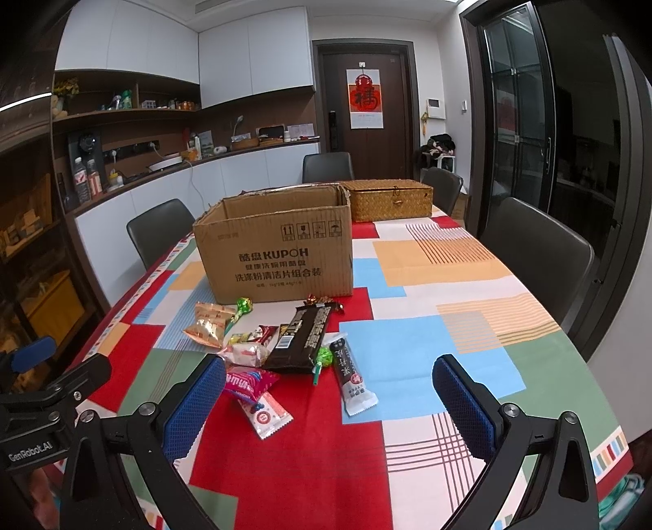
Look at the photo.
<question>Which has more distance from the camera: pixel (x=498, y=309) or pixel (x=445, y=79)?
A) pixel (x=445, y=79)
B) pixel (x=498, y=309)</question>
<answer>A) pixel (x=445, y=79)</answer>
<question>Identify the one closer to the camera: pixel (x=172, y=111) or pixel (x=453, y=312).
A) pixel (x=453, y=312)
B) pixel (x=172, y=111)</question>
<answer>A) pixel (x=453, y=312)</answer>
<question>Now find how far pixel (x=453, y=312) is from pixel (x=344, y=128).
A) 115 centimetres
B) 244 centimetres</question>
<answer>B) 244 centimetres</answer>
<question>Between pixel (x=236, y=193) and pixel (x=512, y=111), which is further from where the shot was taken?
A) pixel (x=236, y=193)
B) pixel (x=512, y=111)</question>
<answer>A) pixel (x=236, y=193)</answer>
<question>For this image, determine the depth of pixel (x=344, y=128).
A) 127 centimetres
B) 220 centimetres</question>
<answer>B) 220 centimetres</answer>
